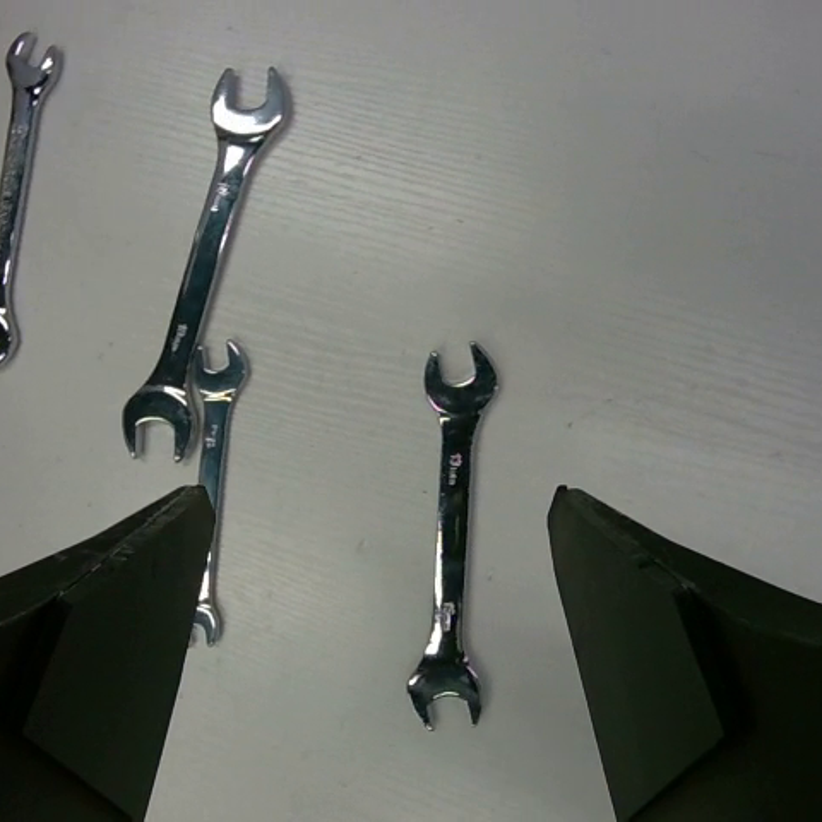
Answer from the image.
If pixel rows were numbered from the bottom of the photo upward, which of the silver wrench at [163, 401] or the open-end wrench at [444, 675] would sit on a lower-numbered row?
a. the open-end wrench b. the silver wrench
a

Reading the image line by line, starting at the top like a page of text, which of the small wrench at [220, 386] or the open-end wrench at [444, 675] comes earlier?
a. the small wrench b. the open-end wrench
a

With the least rotation, the arm should get the silver wrench at [163, 401] off the edge of the image. Should the camera yaw left or right?
a. right b. left
a

Which way do you tap the silver wrench at [163, 401], right or left in this view, to open the gap between it and the open-end wrench at [444, 675]?
a. right b. left
b

